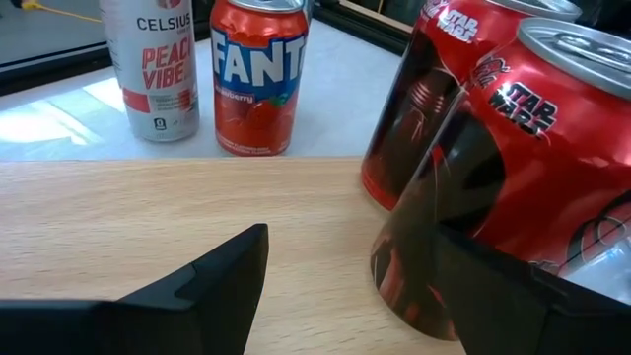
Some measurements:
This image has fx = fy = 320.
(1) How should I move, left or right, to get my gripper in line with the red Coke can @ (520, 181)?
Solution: right
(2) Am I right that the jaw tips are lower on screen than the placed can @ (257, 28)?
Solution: yes
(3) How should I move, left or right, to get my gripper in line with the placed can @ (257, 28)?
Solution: left
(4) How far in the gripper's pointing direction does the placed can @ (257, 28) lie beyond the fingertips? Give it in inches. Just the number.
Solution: 4.6
